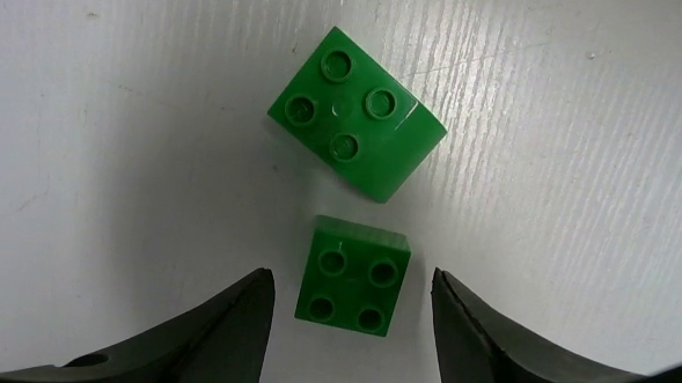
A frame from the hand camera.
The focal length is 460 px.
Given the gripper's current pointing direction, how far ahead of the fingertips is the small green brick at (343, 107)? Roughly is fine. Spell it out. Three centimetres.
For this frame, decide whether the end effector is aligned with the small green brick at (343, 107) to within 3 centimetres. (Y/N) N.
